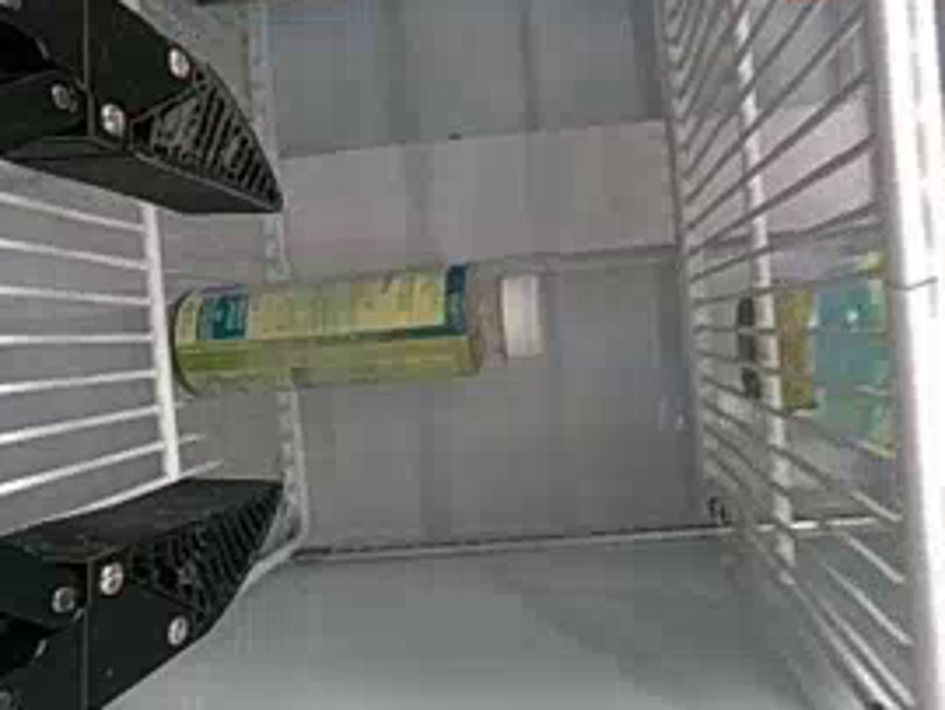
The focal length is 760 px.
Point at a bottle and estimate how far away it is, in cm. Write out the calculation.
Location: (439, 320)
Endpoints: (172, 347), (538, 314)
Apparent span = √((538 − 172)² + (347 − 314)²) = 367 px
Real span ≈ 17.6 cm
Distance from the camera = focal length × real span ÷ apparent span = 760 × 17.6 ÷ 367 = 36.4 cm
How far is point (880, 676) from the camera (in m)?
0.228
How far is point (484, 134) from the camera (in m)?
0.531
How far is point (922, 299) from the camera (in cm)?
17.5
